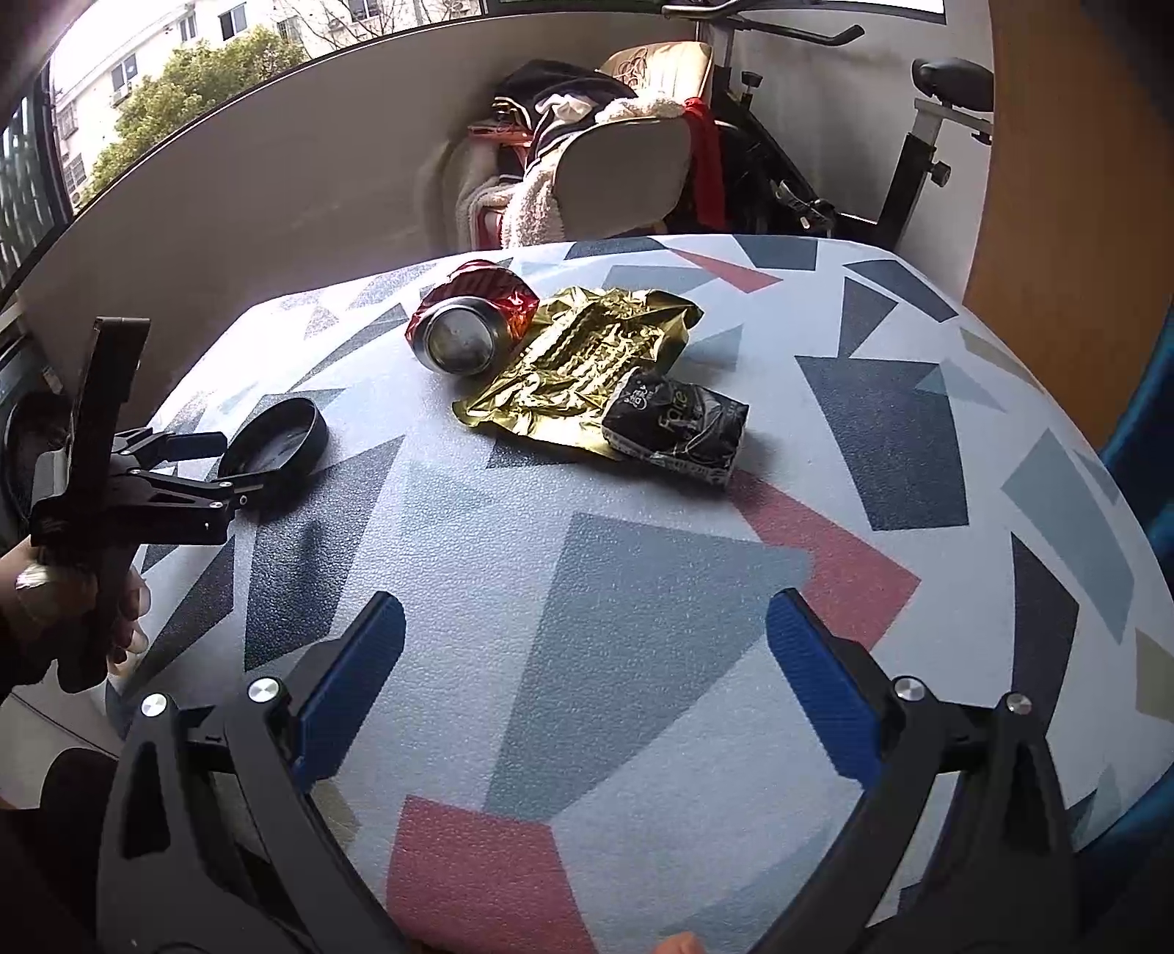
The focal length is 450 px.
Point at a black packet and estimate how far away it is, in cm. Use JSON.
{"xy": [687, 428], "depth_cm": 20.3}
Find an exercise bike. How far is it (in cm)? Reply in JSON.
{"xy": [805, 210], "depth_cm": 67.2}
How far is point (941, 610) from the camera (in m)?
0.14
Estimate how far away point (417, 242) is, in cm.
109.3
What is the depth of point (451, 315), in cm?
26.2
